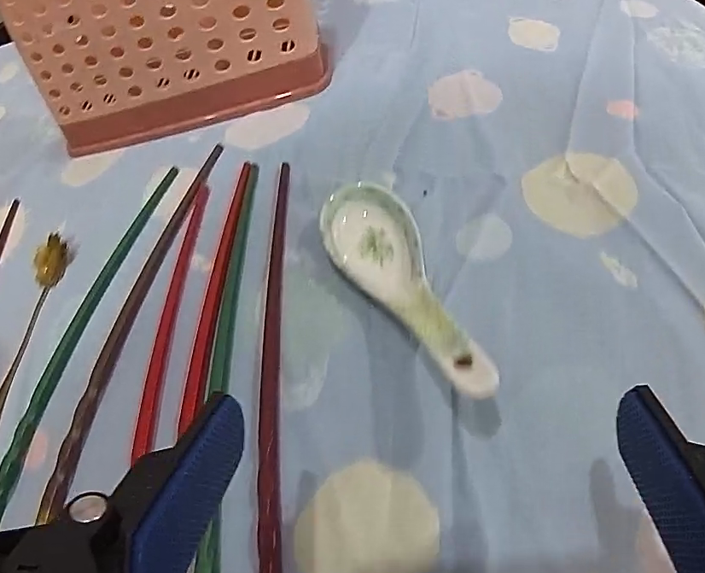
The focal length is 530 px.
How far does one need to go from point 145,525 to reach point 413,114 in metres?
0.239

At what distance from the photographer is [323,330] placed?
0.652 feet

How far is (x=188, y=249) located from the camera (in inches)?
9.28

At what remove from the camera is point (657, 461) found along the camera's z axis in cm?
8.5

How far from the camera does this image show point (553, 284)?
186 millimetres

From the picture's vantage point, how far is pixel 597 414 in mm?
156

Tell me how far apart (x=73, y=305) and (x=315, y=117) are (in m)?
0.160

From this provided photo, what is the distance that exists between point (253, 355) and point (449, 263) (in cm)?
8.4

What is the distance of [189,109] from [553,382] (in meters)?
0.248

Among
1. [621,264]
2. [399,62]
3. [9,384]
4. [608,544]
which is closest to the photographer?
[608,544]

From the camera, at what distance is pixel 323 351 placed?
193 mm

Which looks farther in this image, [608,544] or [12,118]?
[12,118]

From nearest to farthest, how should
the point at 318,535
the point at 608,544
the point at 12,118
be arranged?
the point at 608,544
the point at 318,535
the point at 12,118

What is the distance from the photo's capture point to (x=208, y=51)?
26.6 cm

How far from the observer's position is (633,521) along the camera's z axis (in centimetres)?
13.4

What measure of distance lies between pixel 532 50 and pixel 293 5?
0.473 ft

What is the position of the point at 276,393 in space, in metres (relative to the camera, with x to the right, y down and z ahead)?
(-0.028, 0.038, 0.187)

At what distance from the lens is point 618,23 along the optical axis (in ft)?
0.940

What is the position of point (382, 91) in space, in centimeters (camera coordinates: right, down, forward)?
(1.5, -10.8, 28.2)

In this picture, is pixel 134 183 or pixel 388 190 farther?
pixel 134 183

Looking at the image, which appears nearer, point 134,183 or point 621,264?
point 621,264

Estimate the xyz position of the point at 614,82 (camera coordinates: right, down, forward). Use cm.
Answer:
(14.3, -11.4, 25.3)

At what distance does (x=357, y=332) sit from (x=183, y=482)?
0.113 m
